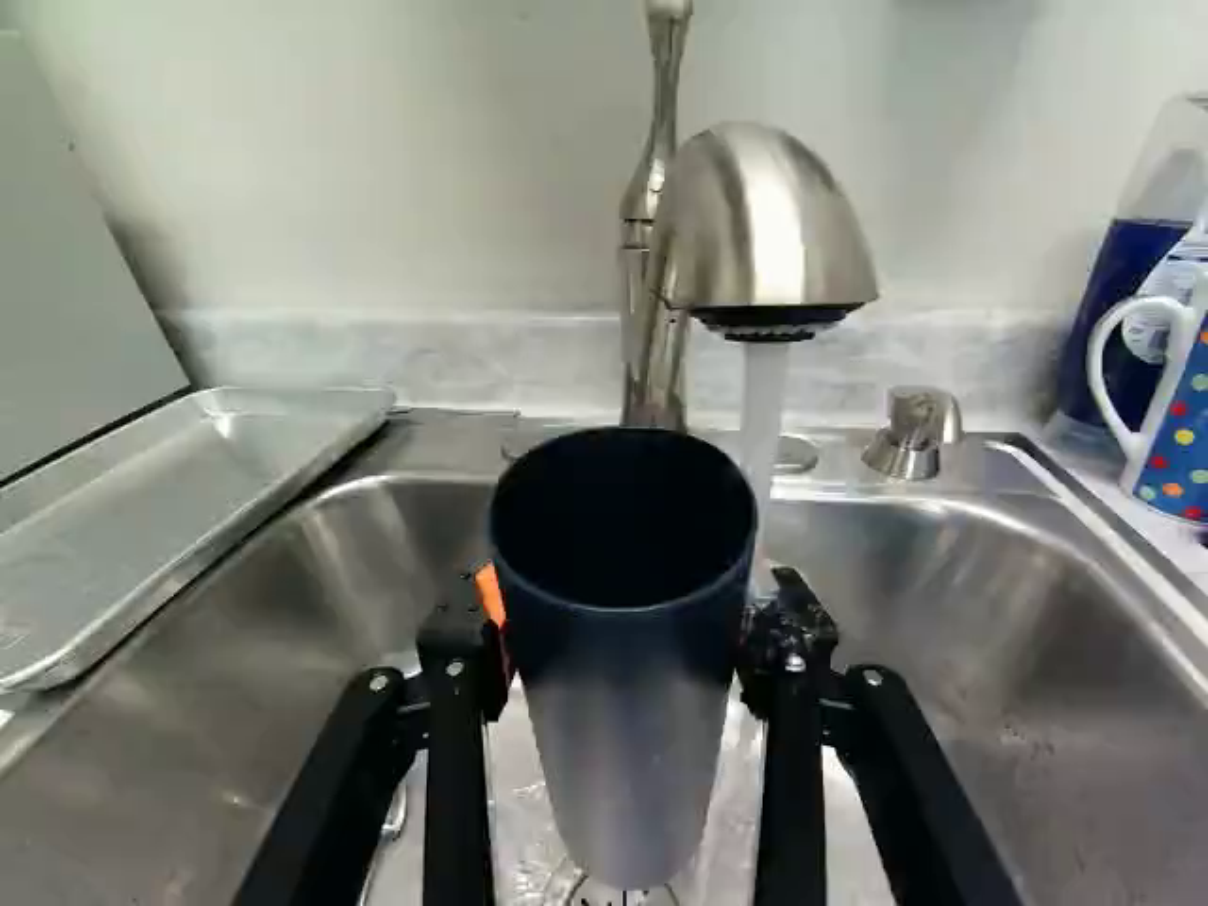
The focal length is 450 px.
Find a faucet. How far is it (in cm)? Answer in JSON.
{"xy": [771, 227], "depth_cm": 11.2}
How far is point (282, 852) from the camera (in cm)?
8.1
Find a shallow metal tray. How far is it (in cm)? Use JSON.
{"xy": [187, 501], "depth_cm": 34.9}
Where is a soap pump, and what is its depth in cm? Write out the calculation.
Pixel: (914, 431)
Opposite edges: (898, 478), (935, 387)
Apparent span = √((935 − 898)² + (478 − 387)²) = 98 px
Physical span ≈ 6.9 cm
Distance = focal length × physical span ÷ apparent span = 450 × 6.9 ÷ 98 = 31.7 cm
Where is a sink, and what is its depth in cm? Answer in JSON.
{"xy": [980, 603], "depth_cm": 30.4}
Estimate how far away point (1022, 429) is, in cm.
38.7
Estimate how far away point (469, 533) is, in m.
0.380
